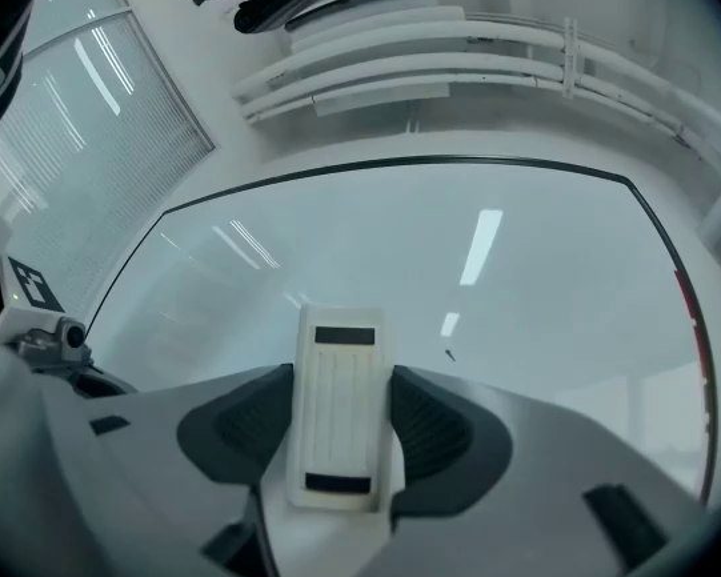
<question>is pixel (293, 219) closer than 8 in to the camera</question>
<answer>No</answer>
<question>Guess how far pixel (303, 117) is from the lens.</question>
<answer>141.1 cm</answer>
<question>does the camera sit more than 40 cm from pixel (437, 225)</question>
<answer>No</answer>
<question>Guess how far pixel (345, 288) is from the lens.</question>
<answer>18.2 cm</answer>
